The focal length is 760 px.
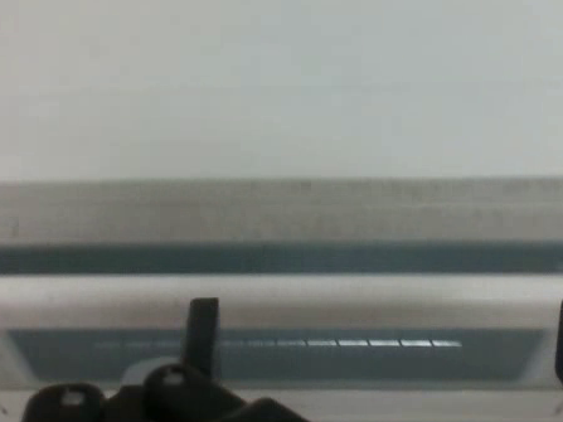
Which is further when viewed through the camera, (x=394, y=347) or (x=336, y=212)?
(x=394, y=347)

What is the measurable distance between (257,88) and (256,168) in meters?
0.049

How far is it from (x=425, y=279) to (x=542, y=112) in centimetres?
10.3

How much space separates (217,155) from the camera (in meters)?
0.353

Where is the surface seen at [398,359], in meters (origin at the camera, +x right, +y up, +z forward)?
(0.075, -0.095, 0.495)

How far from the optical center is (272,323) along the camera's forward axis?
1.093 feet

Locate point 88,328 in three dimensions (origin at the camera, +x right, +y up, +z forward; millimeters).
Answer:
(-85, -52, 338)

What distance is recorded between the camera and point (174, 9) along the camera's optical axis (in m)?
0.408

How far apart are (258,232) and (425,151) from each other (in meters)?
0.088

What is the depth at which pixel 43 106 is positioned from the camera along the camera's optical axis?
0.372m

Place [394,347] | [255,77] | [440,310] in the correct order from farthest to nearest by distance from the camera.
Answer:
[394,347]
[255,77]
[440,310]

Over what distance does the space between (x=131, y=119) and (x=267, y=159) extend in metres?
0.071

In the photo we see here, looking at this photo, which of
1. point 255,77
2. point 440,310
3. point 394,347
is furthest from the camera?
point 394,347

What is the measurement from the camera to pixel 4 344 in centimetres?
47.8

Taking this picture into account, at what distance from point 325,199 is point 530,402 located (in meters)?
0.254

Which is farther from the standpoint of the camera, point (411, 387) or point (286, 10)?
point (411, 387)

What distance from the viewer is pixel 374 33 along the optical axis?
39.5cm

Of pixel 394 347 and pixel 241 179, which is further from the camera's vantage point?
pixel 394 347

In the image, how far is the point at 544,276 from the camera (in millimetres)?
331

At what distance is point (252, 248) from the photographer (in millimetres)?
381

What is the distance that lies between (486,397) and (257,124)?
0.266 m

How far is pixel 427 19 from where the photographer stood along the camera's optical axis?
0.400 metres

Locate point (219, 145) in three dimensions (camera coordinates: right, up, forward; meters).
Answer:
(-0.029, 0.031, 0.356)
